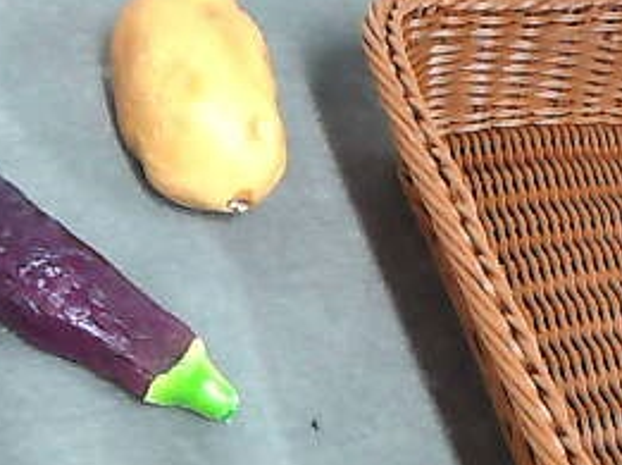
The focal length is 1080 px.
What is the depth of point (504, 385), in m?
0.35
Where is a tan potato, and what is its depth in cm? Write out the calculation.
Location: (194, 87)
Endpoints: (118, 110), (275, 81)
Apparent span = sqrt((275 - 118)^2 + (110 - 81)^2) = 160 px
Physical span: about 5.9 cm
Depth = focal length * physical span / apparent span = 1080 * 5.9 / 160 = 39.8 cm
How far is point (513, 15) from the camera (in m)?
0.44
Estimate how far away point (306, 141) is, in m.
0.46
